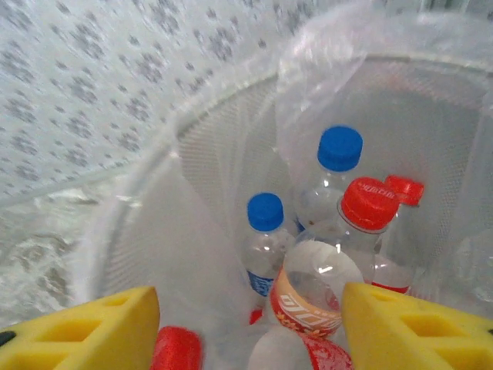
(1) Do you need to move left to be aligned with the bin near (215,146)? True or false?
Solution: True.
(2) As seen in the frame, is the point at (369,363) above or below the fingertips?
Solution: Below.
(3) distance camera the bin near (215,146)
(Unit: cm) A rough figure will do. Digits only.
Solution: 22
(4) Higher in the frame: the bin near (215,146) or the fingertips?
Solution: The bin near (215,146).
